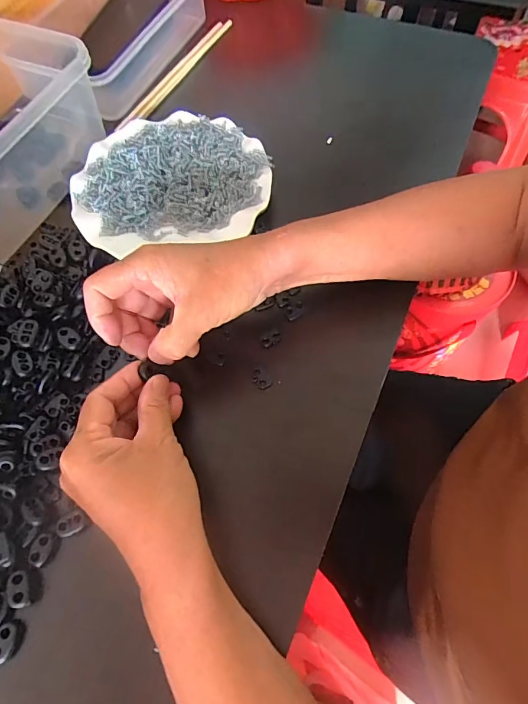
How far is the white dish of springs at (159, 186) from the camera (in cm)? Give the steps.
Opposite edges: (70, 199), (272, 164)
Actual size ~ 19.7 cm
Size in the image = sqrt((272 - 70)**2 + (199 - 164)**2) = 205 px
Focal length ~ 410 px
Depth = focal length * actual size / size in the image = 410 * 19.7 / 205 = 39.4 cm
